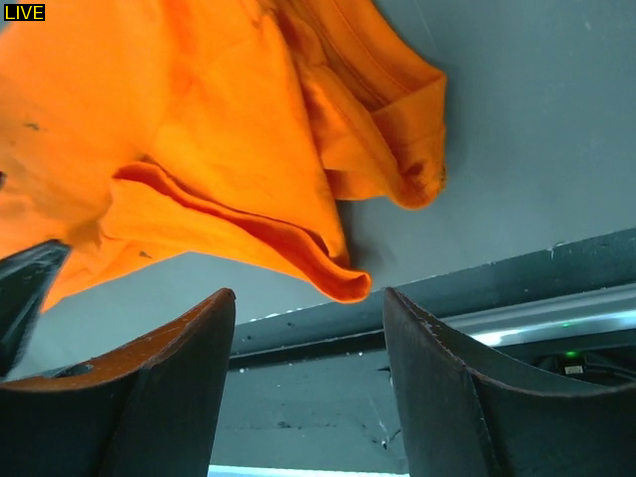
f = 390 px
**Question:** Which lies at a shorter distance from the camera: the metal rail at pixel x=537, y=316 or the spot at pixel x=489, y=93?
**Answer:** The spot at pixel x=489, y=93.

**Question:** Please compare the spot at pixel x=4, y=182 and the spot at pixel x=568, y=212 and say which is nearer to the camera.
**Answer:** The spot at pixel x=568, y=212.

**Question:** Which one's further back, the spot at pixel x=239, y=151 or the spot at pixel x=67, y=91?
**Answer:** The spot at pixel x=67, y=91.

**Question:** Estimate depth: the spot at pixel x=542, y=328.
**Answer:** 19.4cm.

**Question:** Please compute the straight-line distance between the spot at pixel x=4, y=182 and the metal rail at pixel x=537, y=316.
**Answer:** 36.2cm.

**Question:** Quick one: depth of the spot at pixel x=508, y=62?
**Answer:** 14.5cm.

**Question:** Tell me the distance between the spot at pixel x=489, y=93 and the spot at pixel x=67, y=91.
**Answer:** 21.4cm.

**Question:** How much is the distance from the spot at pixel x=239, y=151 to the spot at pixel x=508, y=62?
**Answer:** 11.7cm.

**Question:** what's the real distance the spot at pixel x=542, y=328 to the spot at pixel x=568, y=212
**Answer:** 6.5cm.

